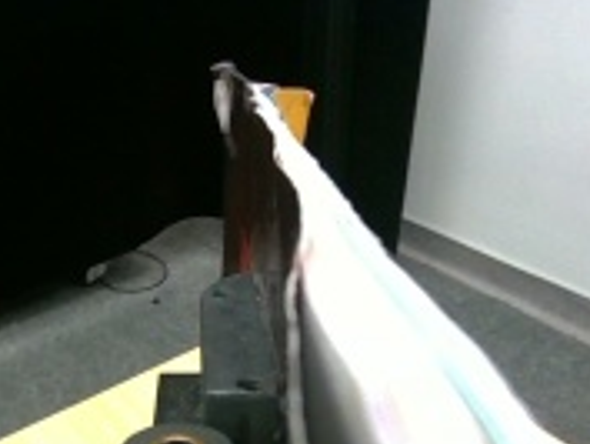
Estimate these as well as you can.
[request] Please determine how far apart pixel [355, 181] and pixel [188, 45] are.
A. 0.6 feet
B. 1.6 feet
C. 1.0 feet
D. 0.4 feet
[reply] B.
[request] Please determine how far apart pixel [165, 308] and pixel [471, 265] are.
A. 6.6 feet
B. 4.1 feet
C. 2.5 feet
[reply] C.
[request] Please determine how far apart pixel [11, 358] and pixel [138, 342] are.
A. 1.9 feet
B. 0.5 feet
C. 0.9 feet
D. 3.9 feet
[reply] C.
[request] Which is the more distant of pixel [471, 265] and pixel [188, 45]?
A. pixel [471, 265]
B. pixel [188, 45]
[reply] A.
